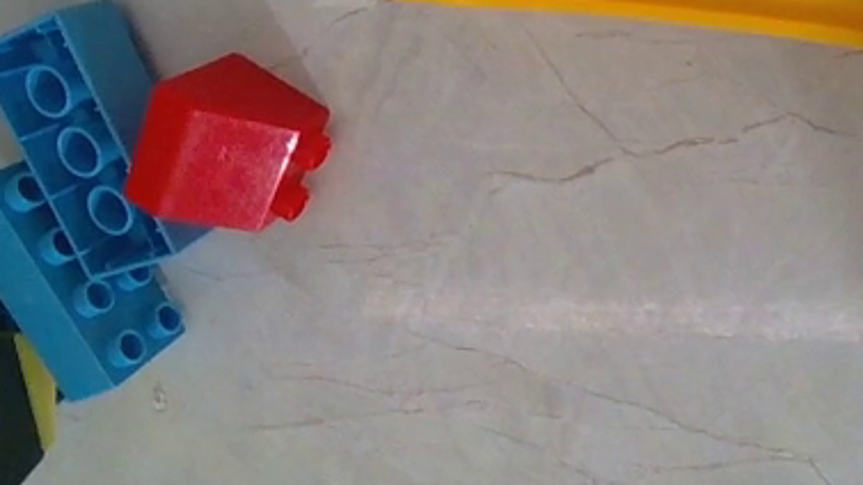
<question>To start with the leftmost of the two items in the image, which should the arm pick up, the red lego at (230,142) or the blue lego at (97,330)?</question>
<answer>the blue lego</answer>
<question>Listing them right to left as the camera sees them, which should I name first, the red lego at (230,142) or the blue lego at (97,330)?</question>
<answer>the red lego</answer>
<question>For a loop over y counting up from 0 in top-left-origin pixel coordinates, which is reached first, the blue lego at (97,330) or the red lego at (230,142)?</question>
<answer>the red lego</answer>
